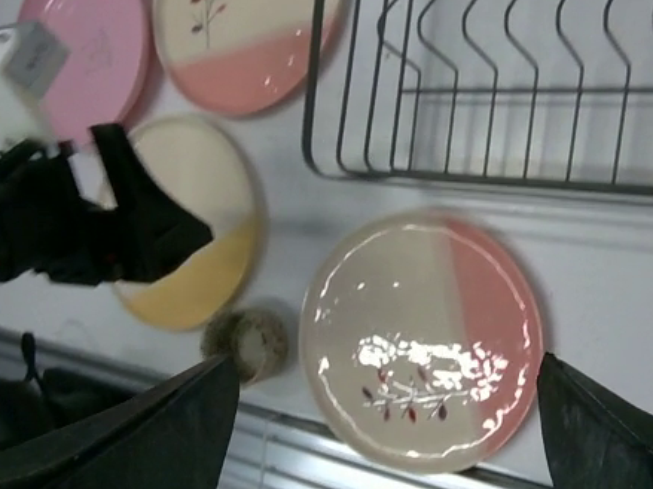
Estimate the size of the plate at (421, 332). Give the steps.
Real span ≈ 20.7 cm
Edges: (421, 211), (421, 471)
Span in the image = 471 - 211 = 260 px
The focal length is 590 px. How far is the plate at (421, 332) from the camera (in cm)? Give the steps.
Depth = focal length × real span / span in the image = 590 × 20.7 / 260 = 47.0 cm
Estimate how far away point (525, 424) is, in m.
0.44
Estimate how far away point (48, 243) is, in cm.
34.9
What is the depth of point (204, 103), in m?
0.55
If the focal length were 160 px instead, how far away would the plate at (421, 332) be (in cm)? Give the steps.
Depth = focal length × real span / span in the image = 160 × 20.7 / 260 = 12.7 cm
